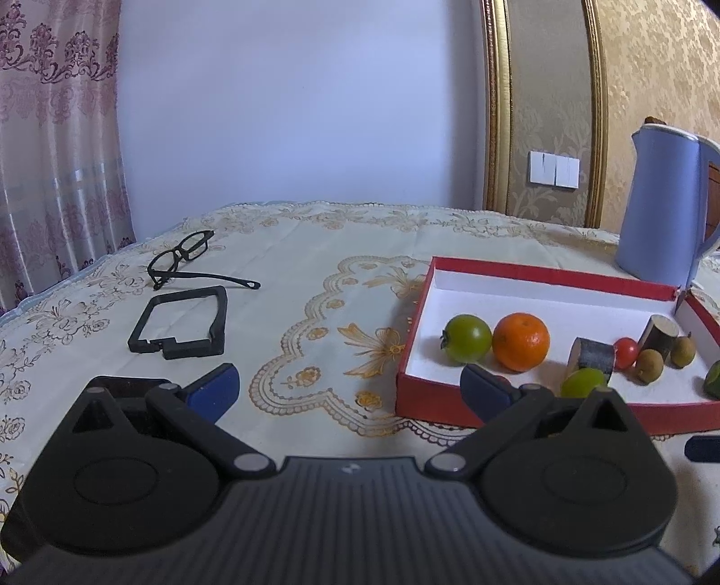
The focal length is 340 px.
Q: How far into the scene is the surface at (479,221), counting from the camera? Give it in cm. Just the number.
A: 58.4
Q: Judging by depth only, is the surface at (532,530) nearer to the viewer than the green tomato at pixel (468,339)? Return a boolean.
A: True
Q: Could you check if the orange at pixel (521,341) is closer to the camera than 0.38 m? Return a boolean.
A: True
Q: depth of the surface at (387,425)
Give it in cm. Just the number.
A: 18.4
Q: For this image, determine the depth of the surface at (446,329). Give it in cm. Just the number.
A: 22.8
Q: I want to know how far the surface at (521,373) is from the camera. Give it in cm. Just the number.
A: 21.4
